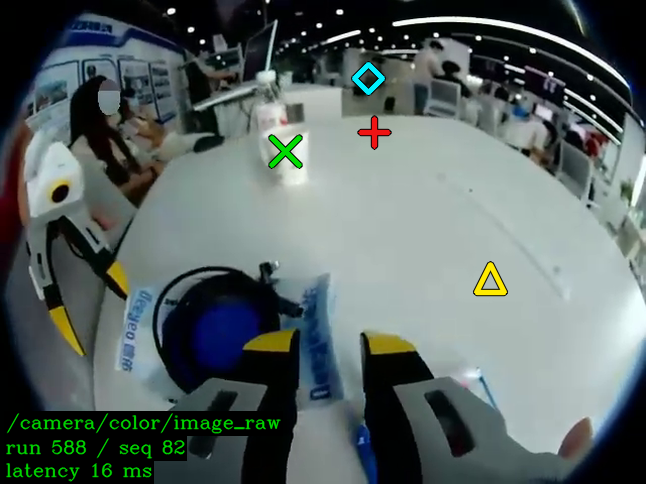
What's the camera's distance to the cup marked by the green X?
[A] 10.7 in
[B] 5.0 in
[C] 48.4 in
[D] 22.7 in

A

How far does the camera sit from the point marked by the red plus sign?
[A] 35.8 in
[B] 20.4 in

B

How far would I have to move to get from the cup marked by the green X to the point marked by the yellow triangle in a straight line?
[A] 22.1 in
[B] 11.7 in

B

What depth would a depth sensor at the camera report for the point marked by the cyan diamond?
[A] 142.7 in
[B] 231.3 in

A

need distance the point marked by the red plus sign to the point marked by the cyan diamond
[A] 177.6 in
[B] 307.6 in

A

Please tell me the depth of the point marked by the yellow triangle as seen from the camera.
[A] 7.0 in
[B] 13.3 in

A

